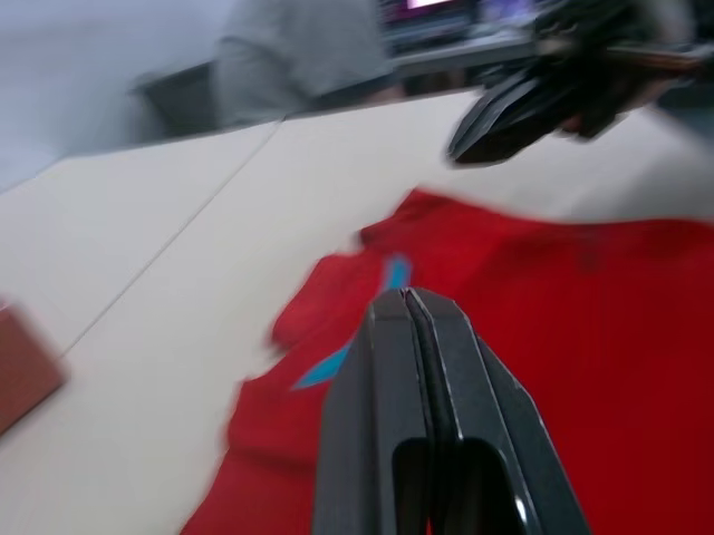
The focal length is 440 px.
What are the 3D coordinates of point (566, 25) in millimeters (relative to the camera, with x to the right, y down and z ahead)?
(94, -109, 192)

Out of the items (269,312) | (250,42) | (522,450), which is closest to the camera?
(522,450)

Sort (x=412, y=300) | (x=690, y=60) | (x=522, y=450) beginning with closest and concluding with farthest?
(x=522, y=450)
(x=412, y=300)
(x=690, y=60)

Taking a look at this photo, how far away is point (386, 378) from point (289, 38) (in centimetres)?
87.8

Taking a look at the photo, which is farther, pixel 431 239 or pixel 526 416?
pixel 431 239

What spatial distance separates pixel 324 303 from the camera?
24.0cm

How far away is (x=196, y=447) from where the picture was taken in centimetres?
17.8

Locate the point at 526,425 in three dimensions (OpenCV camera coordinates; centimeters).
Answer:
(2.4, 2.2, 6.1)

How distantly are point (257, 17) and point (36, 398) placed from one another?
803mm

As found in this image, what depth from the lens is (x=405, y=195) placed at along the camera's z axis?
1.124 feet

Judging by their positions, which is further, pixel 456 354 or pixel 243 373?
pixel 243 373

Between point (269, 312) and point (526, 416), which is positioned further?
point (269, 312)

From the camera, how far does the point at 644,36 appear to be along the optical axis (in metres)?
0.183

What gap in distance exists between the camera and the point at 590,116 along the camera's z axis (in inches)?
8.05

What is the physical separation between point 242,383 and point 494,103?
0.176m

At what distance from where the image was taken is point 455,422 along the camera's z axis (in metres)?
0.059

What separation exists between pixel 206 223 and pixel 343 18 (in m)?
0.595

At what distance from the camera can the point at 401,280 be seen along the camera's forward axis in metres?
0.241

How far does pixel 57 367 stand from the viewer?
22.4 cm

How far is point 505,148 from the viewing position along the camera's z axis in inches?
8.19

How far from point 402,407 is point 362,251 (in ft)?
0.719

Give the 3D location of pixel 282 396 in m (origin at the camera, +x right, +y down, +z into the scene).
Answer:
(-0.032, 0.056, 0.189)

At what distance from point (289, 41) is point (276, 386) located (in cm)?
78.4
